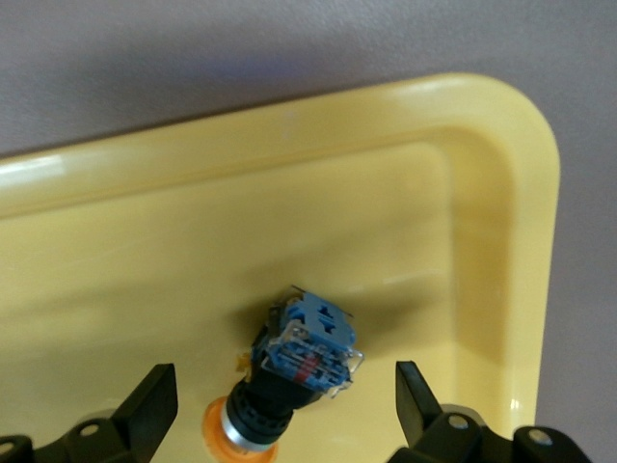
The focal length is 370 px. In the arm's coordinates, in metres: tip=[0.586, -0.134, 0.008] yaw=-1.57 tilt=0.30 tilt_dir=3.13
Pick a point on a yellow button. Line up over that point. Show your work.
Yellow button: pixel (289, 376)
Spot straight below the gripper: (286, 368)
Gap right in the image ~ 0.002 m
Gap up in the image ~ 0.013 m (measured in the arm's xy plane; from this camera angle, the point appears below the landing spot)
Image right, in the arm's axes = (cos(yaw), sin(yaw)) = (cos(-1.57), sin(-1.57)) = (0.001, -1.000)
Image up, in the arm's axes = (-sin(yaw), cos(yaw)) = (1.000, 0.001)
Move = gap right * image right + gap up * image up = 0.002 * (0.001, -1.000) + 0.013 * (1.000, 0.001) = (0.013, -0.002) m
New position = tip + move = (0.586, -0.134) + (0.013, -0.002) = (0.599, -0.136) m
Distance to move = sqrt(0.013**2 + (-0.002)**2) = 0.013 m
Already lined up (within 0.02 m)? 0.013 < 0.02, so yes
